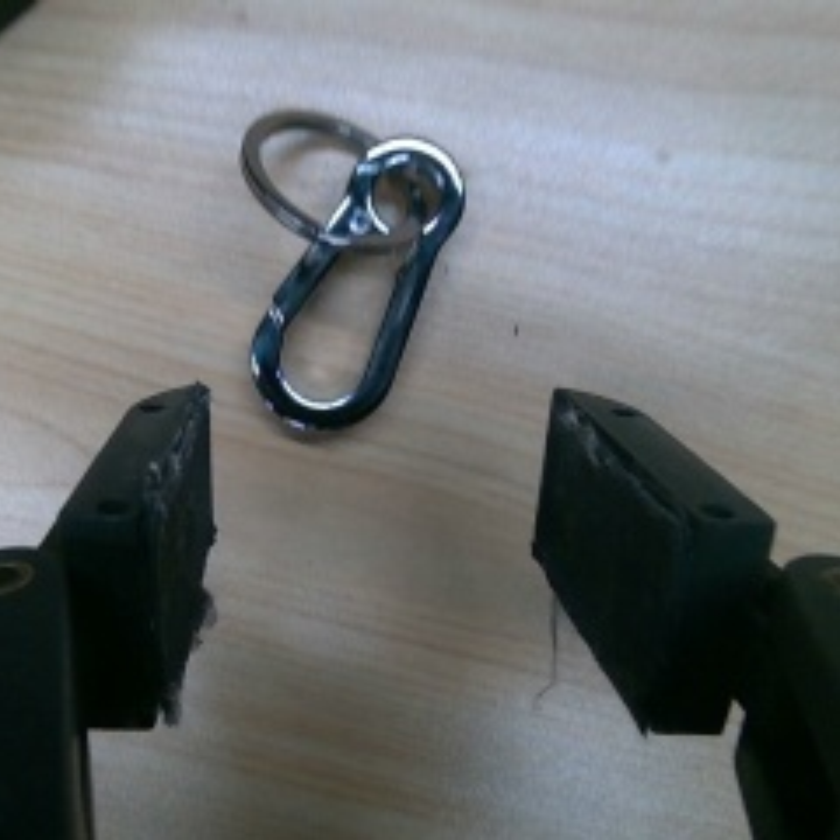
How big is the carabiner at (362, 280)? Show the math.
Actual span ≈ 5.1 cm
Opposite edges: (290, 424), (430, 145)
Span in the image = √((430 − 290)² + (424 − 145)²) = 312 px
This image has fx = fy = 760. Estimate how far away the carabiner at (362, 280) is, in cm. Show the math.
Distance = focal length × actual span / span in the image = 760 × 5.1 / 312 = 12.4 cm
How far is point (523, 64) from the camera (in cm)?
12.5
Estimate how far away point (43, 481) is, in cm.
12.7
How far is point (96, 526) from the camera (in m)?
0.07
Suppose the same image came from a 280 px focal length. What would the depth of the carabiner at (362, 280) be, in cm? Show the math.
Distance = focal length × actual span / span in the image = 280 × 5.1 / 312 = 4.6 cm
